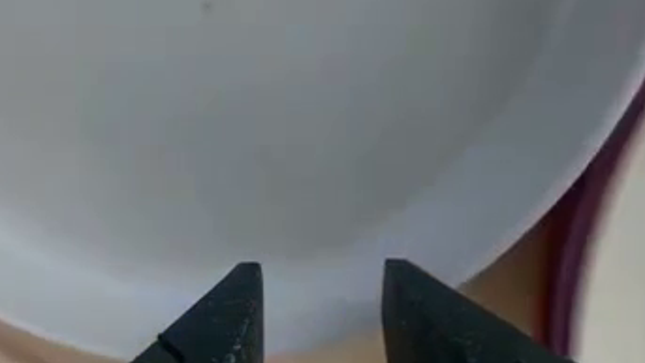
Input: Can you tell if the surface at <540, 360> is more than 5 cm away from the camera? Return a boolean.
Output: True
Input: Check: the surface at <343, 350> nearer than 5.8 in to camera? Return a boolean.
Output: False
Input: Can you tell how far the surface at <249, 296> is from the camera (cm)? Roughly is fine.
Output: The surface at <249, 296> sits about 9 cm away.
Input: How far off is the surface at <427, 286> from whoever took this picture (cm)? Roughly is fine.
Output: Depth: 9 cm.
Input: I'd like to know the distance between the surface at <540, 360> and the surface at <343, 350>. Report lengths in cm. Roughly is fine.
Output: Straight line: 27 cm.
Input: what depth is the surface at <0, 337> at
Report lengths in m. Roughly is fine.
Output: It's roughly 0.34 m from the lens.
